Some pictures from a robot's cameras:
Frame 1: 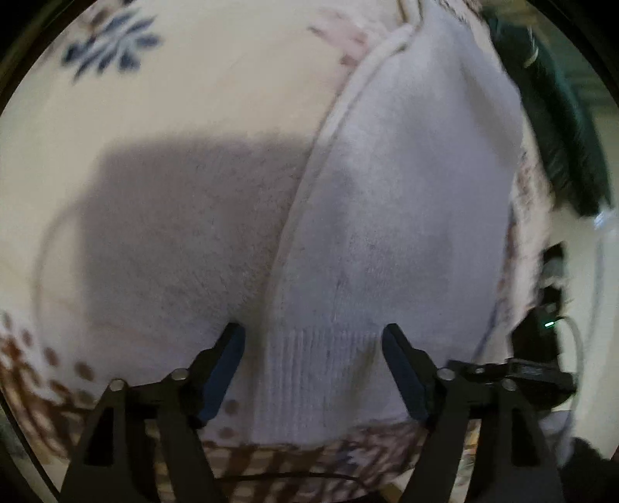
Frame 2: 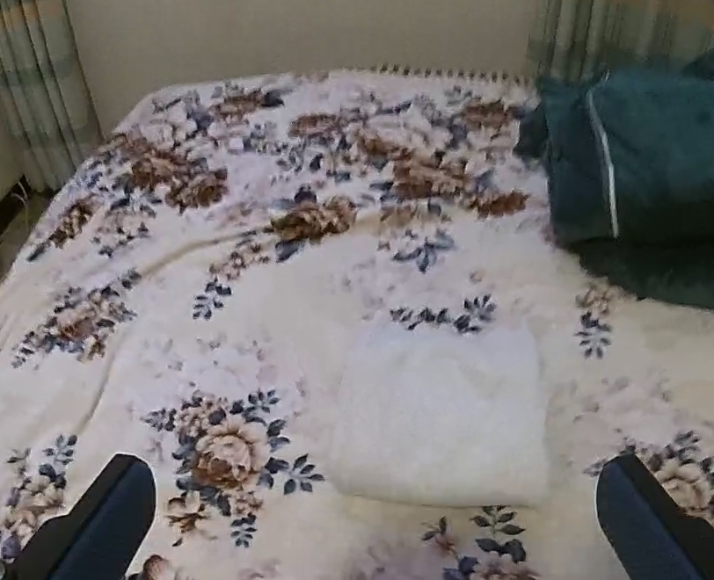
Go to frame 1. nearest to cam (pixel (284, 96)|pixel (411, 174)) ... pixel (284, 96)
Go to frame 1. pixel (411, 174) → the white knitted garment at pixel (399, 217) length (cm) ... 3.2
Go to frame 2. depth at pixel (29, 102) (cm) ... 159.9
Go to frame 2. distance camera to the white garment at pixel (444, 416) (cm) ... 60.2
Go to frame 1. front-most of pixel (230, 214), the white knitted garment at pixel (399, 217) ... pixel (230, 214)
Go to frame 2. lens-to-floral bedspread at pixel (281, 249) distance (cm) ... 88.4
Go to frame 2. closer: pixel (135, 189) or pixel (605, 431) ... pixel (605, 431)
